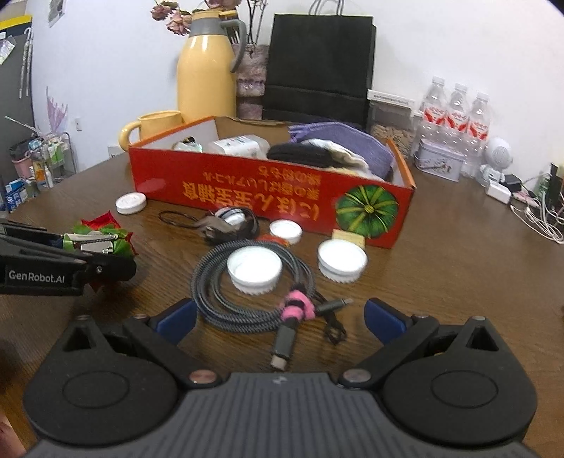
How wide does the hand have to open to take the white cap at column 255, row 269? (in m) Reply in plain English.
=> Width-wise, the white cap at column 255, row 269 comes in at 0.04 meters.
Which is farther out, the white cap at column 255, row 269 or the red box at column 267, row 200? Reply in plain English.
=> Depth comparison of the white cap at column 255, row 269 and the red box at column 267, row 200: the farther is the red box.
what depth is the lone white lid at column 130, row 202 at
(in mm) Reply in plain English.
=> The camera is separated from the lone white lid at column 130, row 202 by 283 millimeters.
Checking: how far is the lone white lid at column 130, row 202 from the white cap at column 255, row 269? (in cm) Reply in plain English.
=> distance from the lone white lid at column 130, row 202 to the white cap at column 255, row 269 is roughly 20 centimeters
